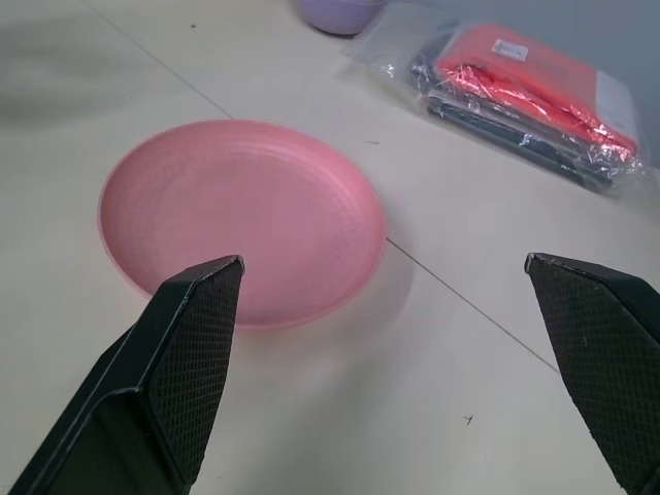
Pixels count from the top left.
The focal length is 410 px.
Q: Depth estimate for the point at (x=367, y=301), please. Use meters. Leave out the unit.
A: 0.292
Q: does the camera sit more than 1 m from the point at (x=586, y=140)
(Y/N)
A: N
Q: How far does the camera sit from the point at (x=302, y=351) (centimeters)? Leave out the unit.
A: 25.0
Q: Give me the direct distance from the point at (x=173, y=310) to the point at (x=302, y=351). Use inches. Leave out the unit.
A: 7.5
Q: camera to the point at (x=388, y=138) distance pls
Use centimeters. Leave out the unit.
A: 43.2
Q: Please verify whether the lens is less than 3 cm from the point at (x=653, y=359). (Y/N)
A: N
